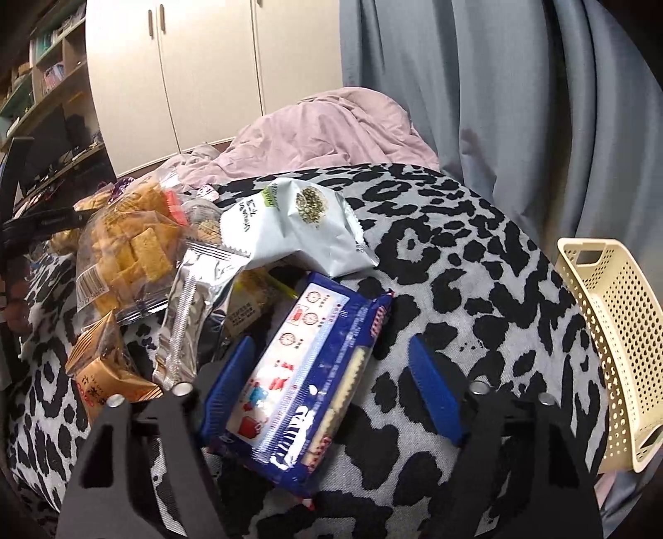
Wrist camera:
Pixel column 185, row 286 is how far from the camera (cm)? ~11.2 cm
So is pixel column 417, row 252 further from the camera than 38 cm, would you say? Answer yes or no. no
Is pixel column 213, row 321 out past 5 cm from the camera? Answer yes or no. yes
